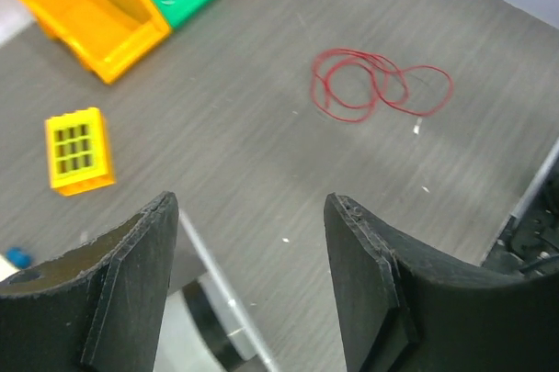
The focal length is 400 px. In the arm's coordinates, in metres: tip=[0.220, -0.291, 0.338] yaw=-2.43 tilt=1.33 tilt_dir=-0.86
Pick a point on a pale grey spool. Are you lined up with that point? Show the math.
Pale grey spool: pixel (217, 321)
Where the gripper would land if it went straight down: (263, 299)
Offset right in the picture ≈ -0.035 m
Offset up in the picture ≈ -0.030 m
Picture right, in the arm's axes = (cos(yaw), sin(yaw)) = (cos(-2.43), sin(-2.43)) = (-0.757, -0.653)
Picture up, in the arm's axes = (-sin(yaw), cos(yaw)) = (0.653, -0.757)
Move = offset right × picture right + offset up × picture up = -0.035 × (-0.757, -0.653) + (-0.030) × (0.653, -0.757) = (0.007, 0.046) m
Target = tip + move = (0.220, -0.291) + (0.007, 0.046) = (0.227, -0.245) m
Length of the move = √(0.007² + 0.046²) = 0.047 m
Lined up (within 0.02 m)? 0.047 ≥ 0.02, so no
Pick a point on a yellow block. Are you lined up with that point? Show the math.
Yellow block: pixel (79, 150)
Where the gripper would land if it went straight down: (263, 299)
Offset right in the picture ≈ -0.223 m
Offset up in the picture ≈ 0.169 m
Picture right, in the arm's axes = (cos(yaw), sin(yaw)) = (cos(-2.43), sin(-2.43)) = (-0.757, -0.653)
Picture up, in the arm's axes = (-sin(yaw), cos(yaw)) = (0.653, -0.757)
Move = offset right × picture right + offset up × picture up = -0.223 × (-0.757, -0.653) + 0.169 × (0.653, -0.757) = (0.279, 0.018) m
Target = tip + move = (0.220, -0.291) + (0.279, 0.018) = (0.499, -0.273) m
Length of the move = √(0.279² + 0.018²) = 0.280 m
Lined up (within 0.02 m)? 0.280 ≥ 0.02, so no
